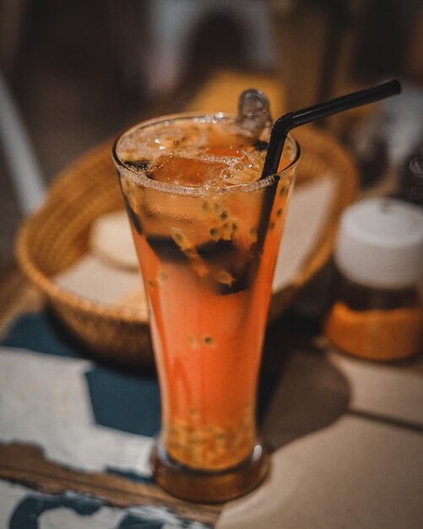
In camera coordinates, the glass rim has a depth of 359 mm.
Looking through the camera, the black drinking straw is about 365 mm away.
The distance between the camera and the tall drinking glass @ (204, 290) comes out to 392 mm.
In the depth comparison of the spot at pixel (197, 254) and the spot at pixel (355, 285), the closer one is the spot at pixel (197, 254).
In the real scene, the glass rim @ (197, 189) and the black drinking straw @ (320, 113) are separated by 62 mm, point to point.
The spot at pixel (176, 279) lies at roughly 392 mm from the camera.
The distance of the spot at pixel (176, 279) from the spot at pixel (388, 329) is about 177 mm.
